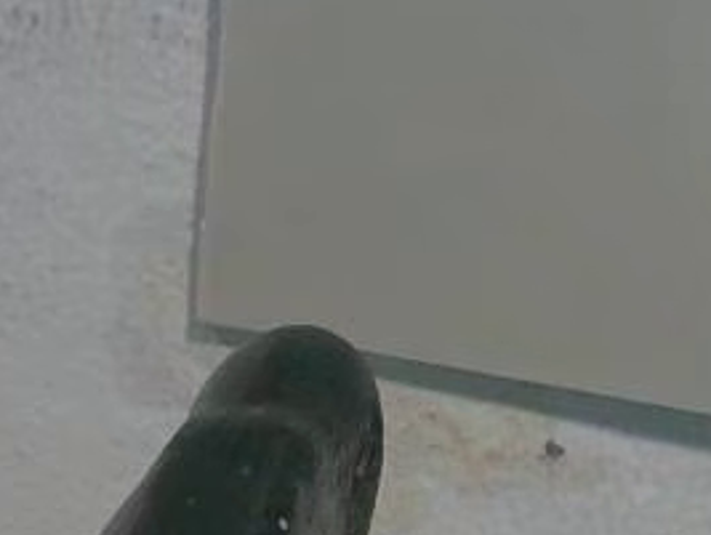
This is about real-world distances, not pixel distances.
[request] how far is it the spot at pixel column 536, row 3 to the spot at pixel column 544, row 443
[reply] ~4.0 inches
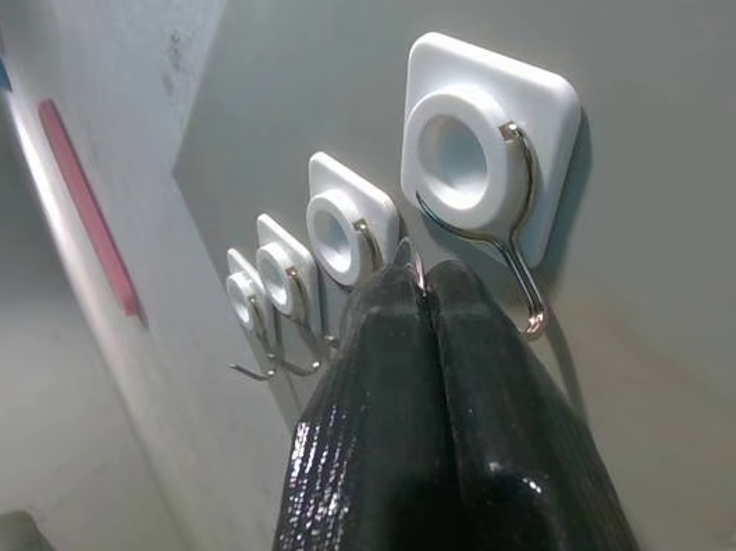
[request] how far is it the spot at pixel column 383, row 124 to the spot at pixel column 270, row 105
[reply] ~2.4 inches
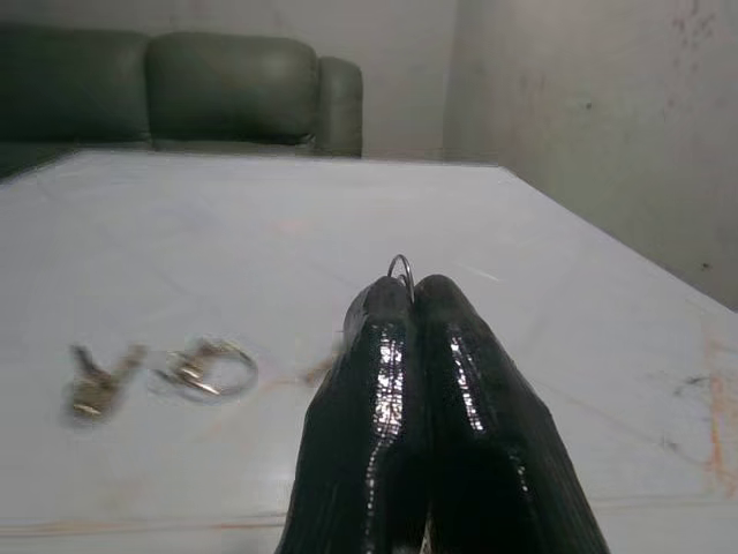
[request] how far is it the spot at pixel column 153, row 354 to the spot at pixel column 691, row 289
[reply] ~17.9 inches
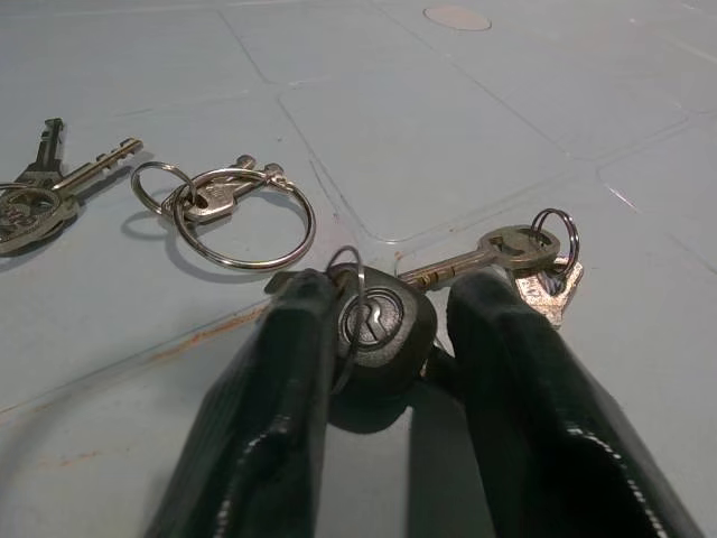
[request] how far is it the spot at pixel column 223, row 150 to the spot at pixel column 565, row 155
[reply] ~5.6 inches
